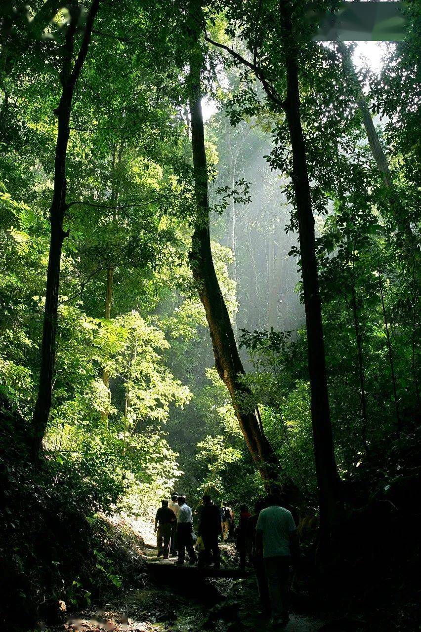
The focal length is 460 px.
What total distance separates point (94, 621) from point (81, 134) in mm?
9811

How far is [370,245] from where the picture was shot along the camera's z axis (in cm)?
814

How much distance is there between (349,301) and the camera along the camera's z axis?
27.5ft

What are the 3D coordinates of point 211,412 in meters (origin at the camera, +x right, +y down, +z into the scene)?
(0.04, 5.77, 27.61)

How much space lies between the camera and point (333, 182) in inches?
325

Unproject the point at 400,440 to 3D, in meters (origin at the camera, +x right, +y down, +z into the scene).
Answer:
(2.62, 1.71, 6.35)

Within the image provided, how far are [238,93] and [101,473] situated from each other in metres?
7.08

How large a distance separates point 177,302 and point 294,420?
78.1 feet

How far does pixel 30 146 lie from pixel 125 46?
452 centimetres

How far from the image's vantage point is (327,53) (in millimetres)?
7930

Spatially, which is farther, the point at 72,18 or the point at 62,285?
the point at 62,285

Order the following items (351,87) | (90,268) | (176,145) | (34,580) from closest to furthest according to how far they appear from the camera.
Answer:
(34,580), (351,87), (90,268), (176,145)

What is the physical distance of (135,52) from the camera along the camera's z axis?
11.2 metres

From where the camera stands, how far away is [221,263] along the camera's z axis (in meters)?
16.9

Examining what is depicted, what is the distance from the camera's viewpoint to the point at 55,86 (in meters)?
9.70

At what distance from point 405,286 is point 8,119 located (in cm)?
934

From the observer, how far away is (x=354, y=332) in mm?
8211

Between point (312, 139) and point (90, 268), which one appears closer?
point (312, 139)

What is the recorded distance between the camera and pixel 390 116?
31.2ft

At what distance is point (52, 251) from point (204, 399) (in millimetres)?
20947

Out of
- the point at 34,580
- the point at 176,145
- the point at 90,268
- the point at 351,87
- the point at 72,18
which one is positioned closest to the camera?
the point at 34,580

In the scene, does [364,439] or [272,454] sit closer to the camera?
[364,439]

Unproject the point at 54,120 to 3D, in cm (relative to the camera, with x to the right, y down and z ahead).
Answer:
(-388, -486, 1148)
